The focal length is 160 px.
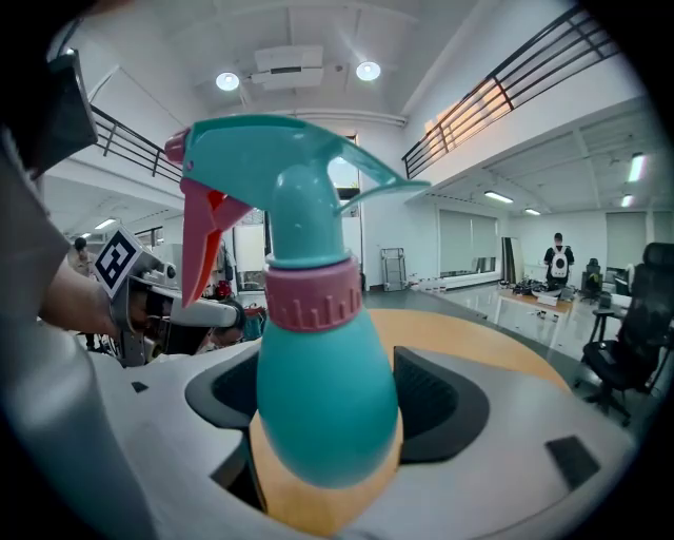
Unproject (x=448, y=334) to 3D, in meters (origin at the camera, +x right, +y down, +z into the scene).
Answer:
(0.433, 0.248, 0.493)

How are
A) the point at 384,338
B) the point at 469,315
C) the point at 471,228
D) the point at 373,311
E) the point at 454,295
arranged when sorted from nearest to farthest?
the point at 384,338 → the point at 373,311 → the point at 469,315 → the point at 454,295 → the point at 471,228

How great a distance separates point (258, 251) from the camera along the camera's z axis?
3.991m

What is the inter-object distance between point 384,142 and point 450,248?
3631mm

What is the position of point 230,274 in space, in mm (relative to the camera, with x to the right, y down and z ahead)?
(-2396, 152, 3392)

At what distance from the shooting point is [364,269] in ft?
13.031

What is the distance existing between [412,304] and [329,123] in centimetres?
487.4

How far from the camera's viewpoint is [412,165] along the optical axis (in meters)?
3.375

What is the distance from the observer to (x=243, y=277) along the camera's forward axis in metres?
4.095

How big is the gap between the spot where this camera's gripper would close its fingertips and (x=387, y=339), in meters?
0.514

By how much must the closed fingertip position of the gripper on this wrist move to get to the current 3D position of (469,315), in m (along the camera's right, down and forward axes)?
(2.500, 0.811, 2.201)

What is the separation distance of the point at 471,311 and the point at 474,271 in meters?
3.160

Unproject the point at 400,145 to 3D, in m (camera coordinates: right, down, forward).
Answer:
(1.917, -3.433, 3.590)

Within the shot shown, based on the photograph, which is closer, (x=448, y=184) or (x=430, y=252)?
(x=448, y=184)

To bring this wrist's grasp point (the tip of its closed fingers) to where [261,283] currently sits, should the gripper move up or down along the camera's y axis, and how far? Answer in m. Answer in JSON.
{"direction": "down", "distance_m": 0.355}

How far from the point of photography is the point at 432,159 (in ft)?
8.819

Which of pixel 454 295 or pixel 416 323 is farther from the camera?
pixel 454 295

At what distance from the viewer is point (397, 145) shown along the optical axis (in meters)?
3.588

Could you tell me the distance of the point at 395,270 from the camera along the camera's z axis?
3894 millimetres

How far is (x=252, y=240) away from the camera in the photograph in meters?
3.946

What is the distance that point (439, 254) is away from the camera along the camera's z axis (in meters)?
4.043

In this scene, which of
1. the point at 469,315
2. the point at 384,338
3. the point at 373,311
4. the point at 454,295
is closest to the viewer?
the point at 384,338

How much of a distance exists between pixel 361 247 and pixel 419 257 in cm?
163.4

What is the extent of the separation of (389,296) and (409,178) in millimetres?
3088

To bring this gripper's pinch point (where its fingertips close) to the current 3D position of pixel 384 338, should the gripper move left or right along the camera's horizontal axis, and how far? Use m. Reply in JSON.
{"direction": "right", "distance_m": 0.201}

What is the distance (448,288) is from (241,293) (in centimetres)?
610.4
